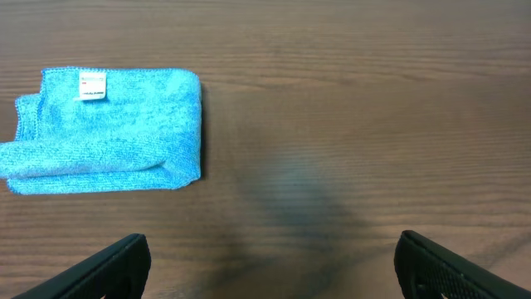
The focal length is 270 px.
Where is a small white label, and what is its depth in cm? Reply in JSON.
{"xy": [93, 80], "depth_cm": 24.7}
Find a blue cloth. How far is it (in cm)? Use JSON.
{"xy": [114, 144], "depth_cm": 21.1}
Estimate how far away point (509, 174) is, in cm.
24.0
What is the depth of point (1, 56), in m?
0.334
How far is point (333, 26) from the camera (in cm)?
38.4
